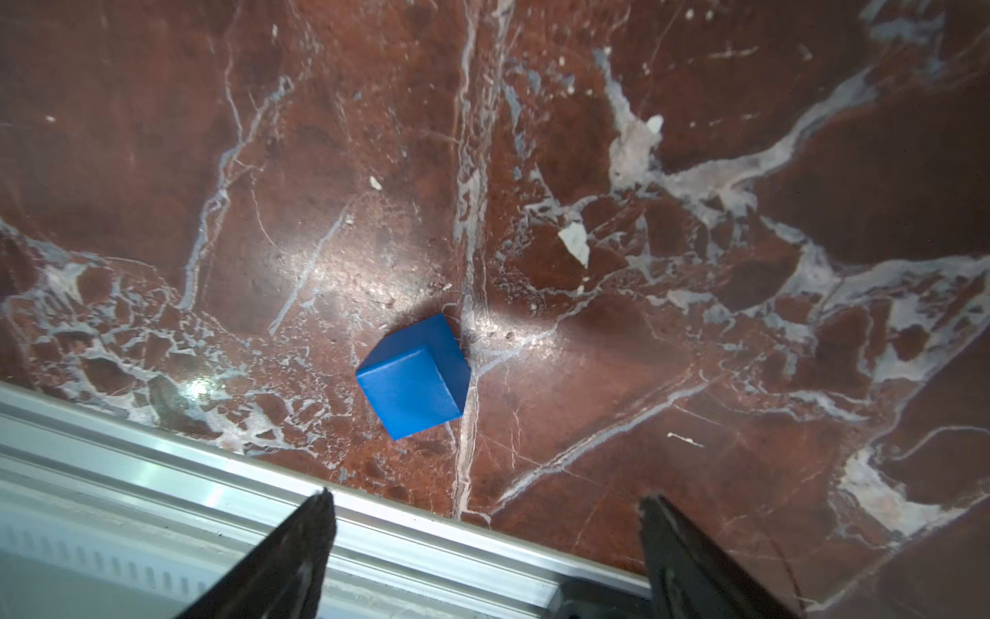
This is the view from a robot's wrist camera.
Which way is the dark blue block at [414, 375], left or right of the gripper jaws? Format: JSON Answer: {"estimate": "left"}
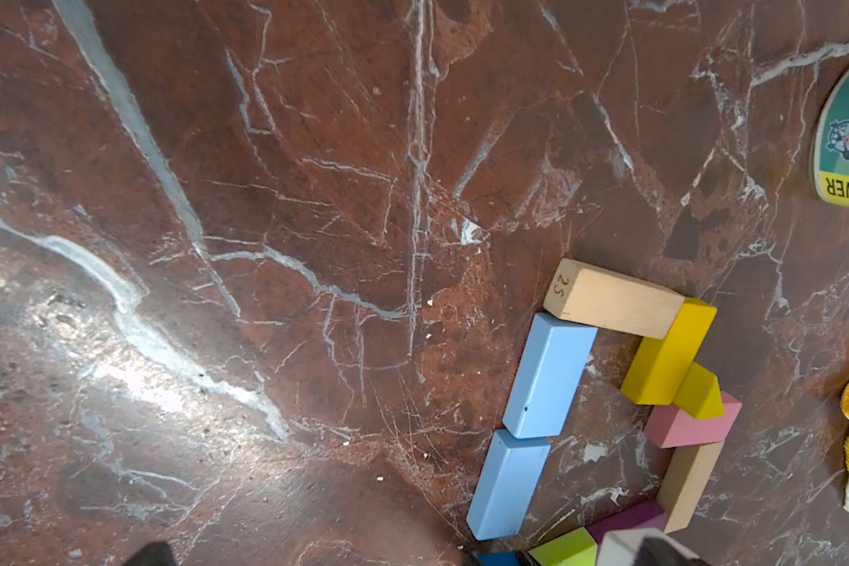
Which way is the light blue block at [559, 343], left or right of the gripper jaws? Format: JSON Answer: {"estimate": "right"}
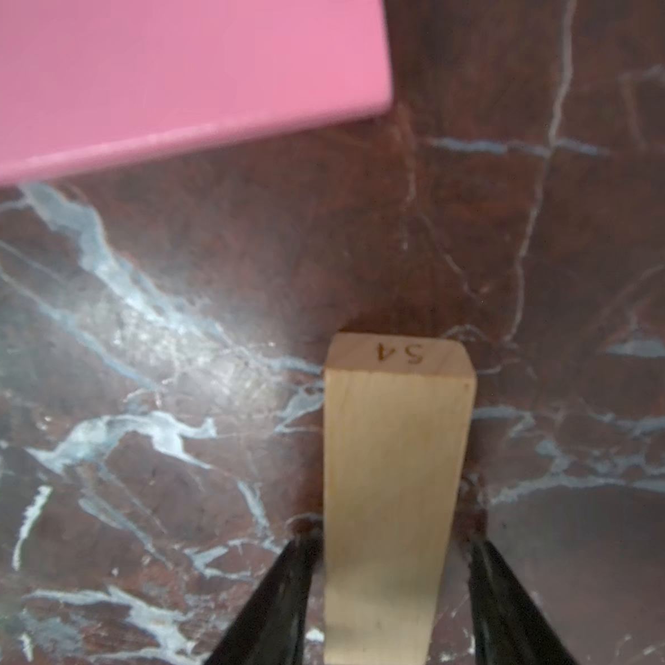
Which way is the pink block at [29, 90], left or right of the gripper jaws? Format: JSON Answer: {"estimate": "left"}
